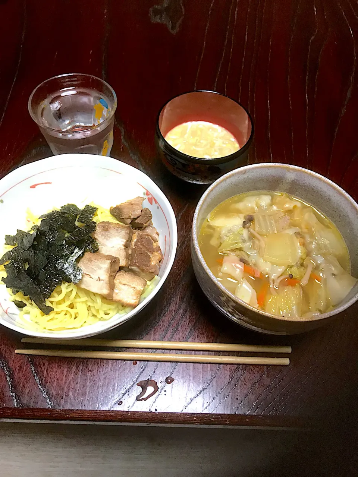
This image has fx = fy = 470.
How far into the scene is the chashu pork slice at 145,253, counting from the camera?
38.3 centimeters.

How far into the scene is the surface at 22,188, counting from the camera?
41.6 centimeters.

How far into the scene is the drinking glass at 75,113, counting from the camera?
48.2 centimeters.

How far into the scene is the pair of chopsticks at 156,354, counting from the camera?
36.6 centimeters.

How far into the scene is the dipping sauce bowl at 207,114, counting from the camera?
46.6 centimeters.

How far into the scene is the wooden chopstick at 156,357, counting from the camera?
36.5 centimeters.

